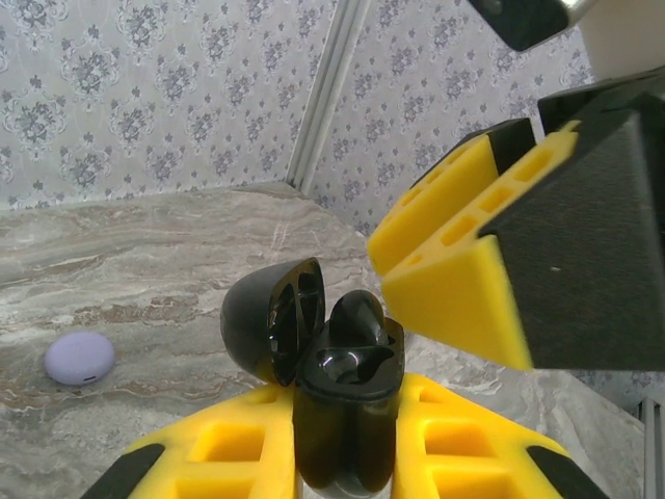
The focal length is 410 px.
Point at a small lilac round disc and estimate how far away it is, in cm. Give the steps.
Location: (79, 358)
Edge pixels: (79, 332), (79, 385)
Span in pixels = 385 - 332 = 53 px
Actual span ≈ 4.4 cm
Depth = focal length · actual span / span in pixels = 410 · 4.4 / 53 = 34.0 cm
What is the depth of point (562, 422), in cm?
48.7
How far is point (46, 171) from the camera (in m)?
0.510
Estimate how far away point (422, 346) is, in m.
0.521
